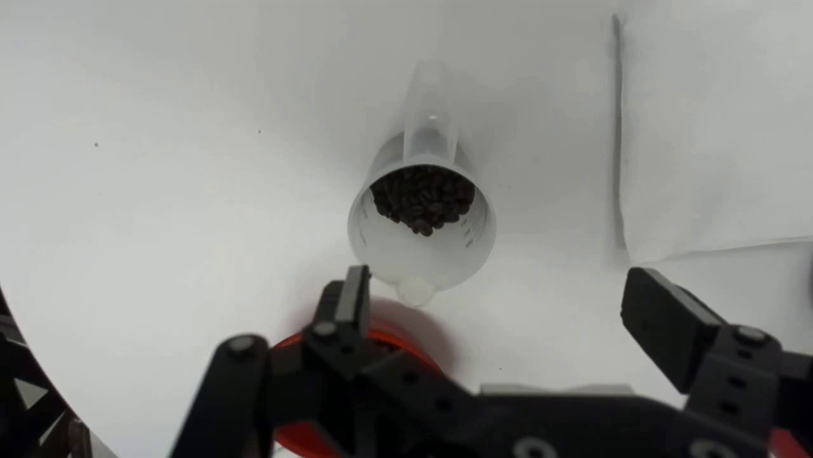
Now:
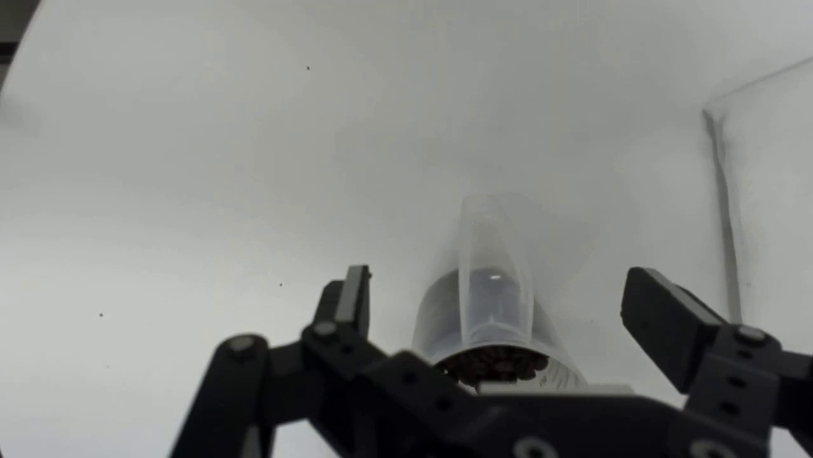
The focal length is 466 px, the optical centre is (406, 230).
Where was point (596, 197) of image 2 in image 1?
[523, 79]
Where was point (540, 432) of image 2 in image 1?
on the gripper
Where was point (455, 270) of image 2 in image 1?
[402, 127]
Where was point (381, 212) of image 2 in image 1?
[348, 73]
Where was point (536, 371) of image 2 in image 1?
[460, 215]
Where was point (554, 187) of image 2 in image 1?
[491, 67]
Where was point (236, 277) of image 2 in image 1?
[219, 120]
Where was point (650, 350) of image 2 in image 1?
on the gripper
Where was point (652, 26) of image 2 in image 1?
out of view
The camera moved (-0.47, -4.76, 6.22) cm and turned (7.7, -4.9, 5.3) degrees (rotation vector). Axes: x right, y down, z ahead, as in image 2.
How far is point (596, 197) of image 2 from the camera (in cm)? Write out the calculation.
In image 1: (523, 79)
Lens distortion: small
Without the rotation = (523, 79) rotated by (-7.7, 4.9, -5.3) degrees = (550, 131)
Disparity in y = 131 - 197 = -66 px
Pixels from centre = 131 - 230 = -99 px
Depth = (focal length * move down - pixels from centre * move ahead) / disparity = (466 * (-4.76) - (-99) * 6.22) / (-66) = (-2218.16 - (-615.78)) / (-66) = -1602.38 / (-66) = 24.3 cm
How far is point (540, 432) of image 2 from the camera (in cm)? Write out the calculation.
In image 1: it moves with the camera, so can't triangulate
Depth by eye: about 7.8 cm
